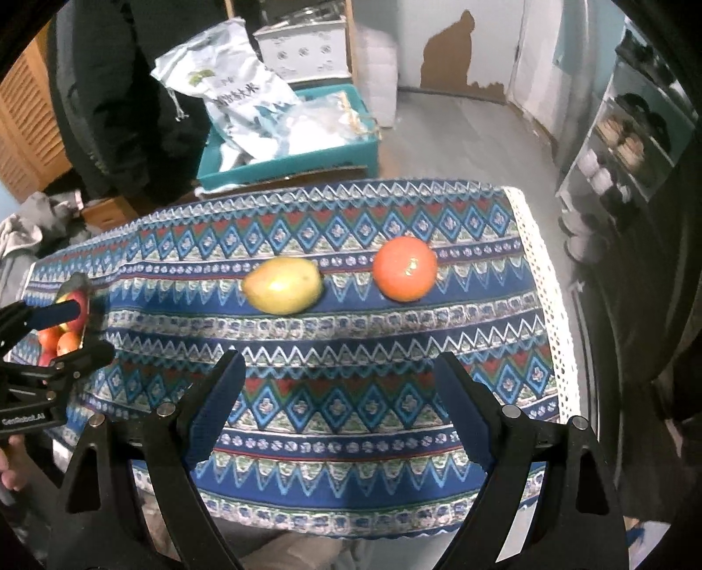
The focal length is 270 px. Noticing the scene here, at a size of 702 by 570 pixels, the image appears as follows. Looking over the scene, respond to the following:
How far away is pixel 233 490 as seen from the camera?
7.41 inches

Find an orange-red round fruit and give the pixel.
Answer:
[406,268]

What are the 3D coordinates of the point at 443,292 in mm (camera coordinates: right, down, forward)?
(117, 10, 290)

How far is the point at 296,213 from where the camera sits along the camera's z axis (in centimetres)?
33.7

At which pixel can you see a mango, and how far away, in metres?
(283, 285), 0.252 metres

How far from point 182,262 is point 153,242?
0.073m

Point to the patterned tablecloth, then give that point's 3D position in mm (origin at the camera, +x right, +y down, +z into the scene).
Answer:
(351, 395), at (12, 110, 250)

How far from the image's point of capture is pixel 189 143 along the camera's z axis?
0.528 m

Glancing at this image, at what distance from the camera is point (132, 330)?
27.7 centimetres

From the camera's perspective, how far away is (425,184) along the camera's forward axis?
1.099ft

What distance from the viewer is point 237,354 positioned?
0.344 ft

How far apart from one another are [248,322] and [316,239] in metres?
0.130

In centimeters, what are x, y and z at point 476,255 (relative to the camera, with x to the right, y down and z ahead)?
(16.6, -3.4, 29.9)

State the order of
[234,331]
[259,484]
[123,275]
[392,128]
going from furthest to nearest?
[392,128], [123,275], [234,331], [259,484]

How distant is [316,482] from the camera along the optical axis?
0.196 meters

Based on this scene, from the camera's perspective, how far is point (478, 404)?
0.074 meters

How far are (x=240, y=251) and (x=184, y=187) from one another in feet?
2.203

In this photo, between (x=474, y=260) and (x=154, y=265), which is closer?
(x=474, y=260)

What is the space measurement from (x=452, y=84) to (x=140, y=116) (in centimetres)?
153.1

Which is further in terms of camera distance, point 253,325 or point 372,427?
point 253,325
